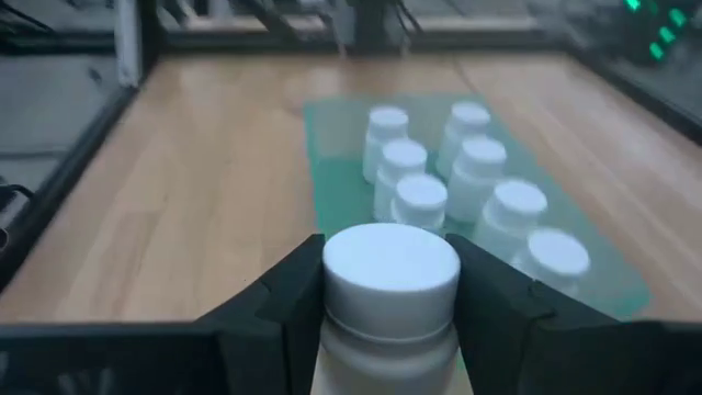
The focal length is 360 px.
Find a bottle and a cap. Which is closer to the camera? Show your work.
Bottle: pixel (403, 160), depth: about 27.6 cm
Cap: pixel (391, 262), depth: about 8.4 cm
Depths: 8.4 < 27.6
Closer to the camera: cap
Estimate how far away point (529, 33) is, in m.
0.670
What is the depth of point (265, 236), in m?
0.307
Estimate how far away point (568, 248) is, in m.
0.213
